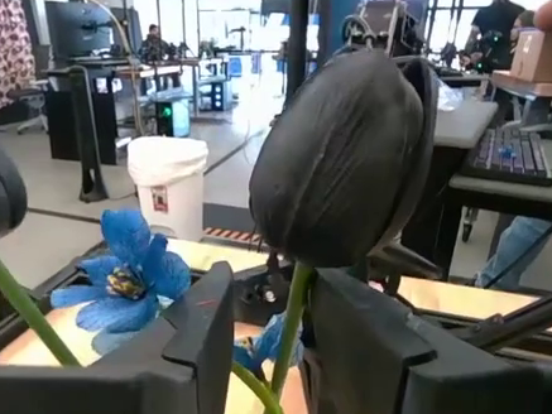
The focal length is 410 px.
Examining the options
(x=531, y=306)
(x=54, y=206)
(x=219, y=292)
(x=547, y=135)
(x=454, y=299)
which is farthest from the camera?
(x=54, y=206)

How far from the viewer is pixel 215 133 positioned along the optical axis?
4995mm

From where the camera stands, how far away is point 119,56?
4087mm

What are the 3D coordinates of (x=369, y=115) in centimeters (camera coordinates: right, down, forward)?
(1.9, -1.9, 8.6)

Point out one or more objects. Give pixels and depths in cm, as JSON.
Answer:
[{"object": "dark bud", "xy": [340, 157], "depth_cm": 8.7}]

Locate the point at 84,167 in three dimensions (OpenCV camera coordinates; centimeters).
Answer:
(-151.8, -31.6, 310.0)

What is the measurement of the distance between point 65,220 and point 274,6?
386.9 centimetres

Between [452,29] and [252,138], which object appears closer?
[452,29]

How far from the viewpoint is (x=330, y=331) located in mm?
93

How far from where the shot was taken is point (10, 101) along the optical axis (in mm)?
4980

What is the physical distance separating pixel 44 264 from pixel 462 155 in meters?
2.250

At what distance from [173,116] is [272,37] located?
1739 millimetres

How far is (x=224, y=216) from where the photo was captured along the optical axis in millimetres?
2877

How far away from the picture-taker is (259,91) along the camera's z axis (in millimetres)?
5620

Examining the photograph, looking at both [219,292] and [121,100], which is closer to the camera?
[219,292]

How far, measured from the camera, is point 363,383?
7.6 cm

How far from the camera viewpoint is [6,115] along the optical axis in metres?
4.913

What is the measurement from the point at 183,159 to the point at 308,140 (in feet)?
7.279
